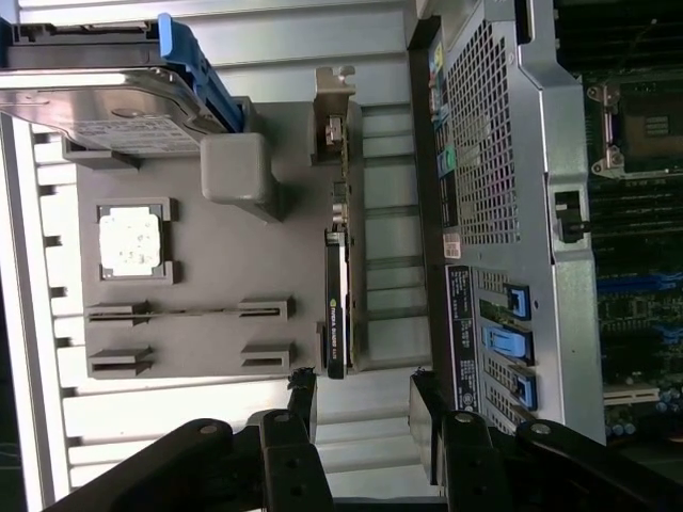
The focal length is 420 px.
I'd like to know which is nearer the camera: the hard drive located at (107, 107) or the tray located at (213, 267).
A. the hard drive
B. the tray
A. the hard drive
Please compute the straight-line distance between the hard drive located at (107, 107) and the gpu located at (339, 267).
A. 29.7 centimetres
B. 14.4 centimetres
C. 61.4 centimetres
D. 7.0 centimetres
B. 14.4 centimetres
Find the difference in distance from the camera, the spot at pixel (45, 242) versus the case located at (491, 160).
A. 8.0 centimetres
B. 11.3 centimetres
B. 11.3 centimetres
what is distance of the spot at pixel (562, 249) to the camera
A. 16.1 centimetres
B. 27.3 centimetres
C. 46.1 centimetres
A. 16.1 centimetres
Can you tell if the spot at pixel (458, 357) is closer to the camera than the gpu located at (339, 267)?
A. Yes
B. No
B. No
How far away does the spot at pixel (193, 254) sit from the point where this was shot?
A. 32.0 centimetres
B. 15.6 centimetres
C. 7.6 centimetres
A. 32.0 centimetres
